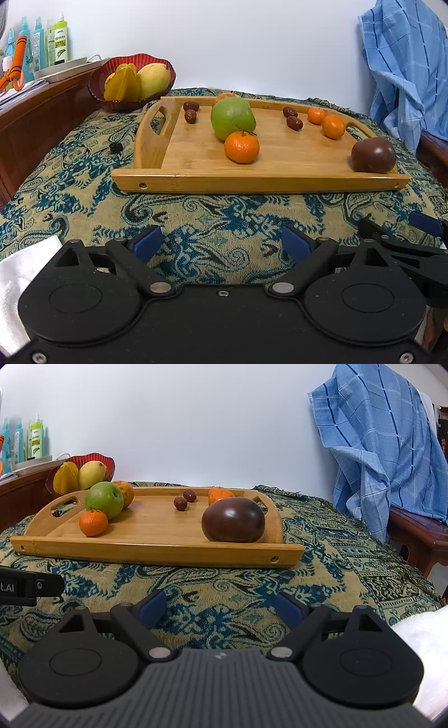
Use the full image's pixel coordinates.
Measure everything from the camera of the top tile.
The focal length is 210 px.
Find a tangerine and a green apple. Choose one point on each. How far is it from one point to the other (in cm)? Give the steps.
Tangerine: at (241, 147), depth ≈ 22.3 cm
Green apple: at (232, 118), depth ≈ 24.0 cm
Offset in the image plane ≈ 3.8 cm
Depth offset = 24.0 - 22.3 = 1.7 cm
Total distance = √(offset in the image plane² + depth offset²) = √(3.8² + 1.7²) = 4.2 cm
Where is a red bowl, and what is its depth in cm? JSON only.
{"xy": [97, 86], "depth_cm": 40.4}
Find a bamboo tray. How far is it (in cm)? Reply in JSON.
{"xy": [195, 179], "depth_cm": 18.9}
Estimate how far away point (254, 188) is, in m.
0.203
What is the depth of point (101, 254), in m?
0.083
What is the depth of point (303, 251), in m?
0.109
